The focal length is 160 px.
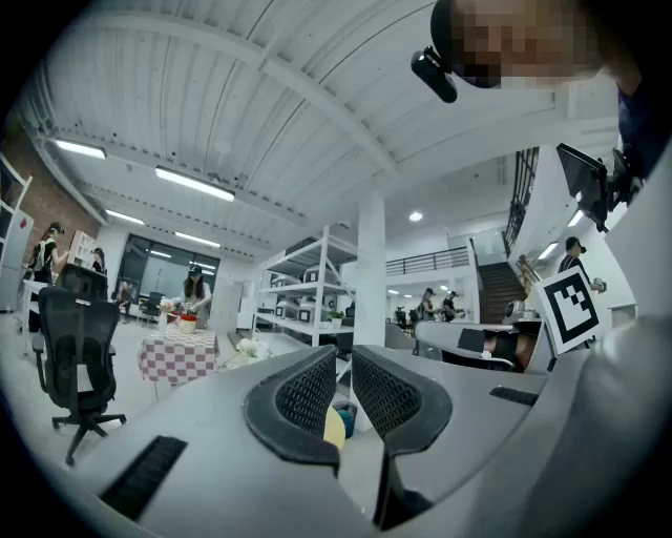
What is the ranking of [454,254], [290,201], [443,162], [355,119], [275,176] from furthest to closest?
[454,254]
[290,201]
[275,176]
[443,162]
[355,119]

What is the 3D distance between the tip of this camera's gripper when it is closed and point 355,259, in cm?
191.3

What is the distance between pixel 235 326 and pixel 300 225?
4.221 metres

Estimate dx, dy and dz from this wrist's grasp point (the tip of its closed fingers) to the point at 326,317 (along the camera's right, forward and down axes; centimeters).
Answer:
(-18.3, 171.2, 55.2)

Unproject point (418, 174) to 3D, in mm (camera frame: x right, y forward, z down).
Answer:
(882, 1554, -1046)

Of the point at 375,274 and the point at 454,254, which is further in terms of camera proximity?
the point at 454,254

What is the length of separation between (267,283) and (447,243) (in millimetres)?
7479

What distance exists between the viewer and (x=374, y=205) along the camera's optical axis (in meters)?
1.831

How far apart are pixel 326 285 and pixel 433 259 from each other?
21.022 ft

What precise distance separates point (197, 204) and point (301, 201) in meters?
2.290

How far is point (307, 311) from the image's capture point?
1.782 meters

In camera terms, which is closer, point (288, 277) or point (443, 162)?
point (443, 162)

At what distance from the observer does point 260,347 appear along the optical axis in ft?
2.144

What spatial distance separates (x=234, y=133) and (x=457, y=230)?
7669mm

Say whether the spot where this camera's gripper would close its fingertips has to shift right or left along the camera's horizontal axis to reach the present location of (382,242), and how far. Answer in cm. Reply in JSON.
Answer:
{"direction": "right", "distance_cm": 47.9}

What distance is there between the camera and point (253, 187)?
2211 millimetres

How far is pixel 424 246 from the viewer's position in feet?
21.821

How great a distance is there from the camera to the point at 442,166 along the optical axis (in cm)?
140.7

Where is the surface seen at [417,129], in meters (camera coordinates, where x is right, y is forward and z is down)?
(0.783, 1.229, -1.405)

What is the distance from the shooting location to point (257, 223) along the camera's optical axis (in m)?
3.315

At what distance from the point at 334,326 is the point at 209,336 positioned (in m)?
1.380

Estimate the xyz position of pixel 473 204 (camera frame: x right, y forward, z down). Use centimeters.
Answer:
(482.2, 458.3, -228.2)

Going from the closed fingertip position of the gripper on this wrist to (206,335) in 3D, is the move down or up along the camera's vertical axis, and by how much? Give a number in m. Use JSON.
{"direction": "down", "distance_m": 0.705}

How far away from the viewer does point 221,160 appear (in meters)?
1.362

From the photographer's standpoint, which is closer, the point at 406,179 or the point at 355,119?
the point at 355,119

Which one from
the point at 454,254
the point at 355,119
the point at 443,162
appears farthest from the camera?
the point at 454,254

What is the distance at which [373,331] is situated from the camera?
1.459 metres
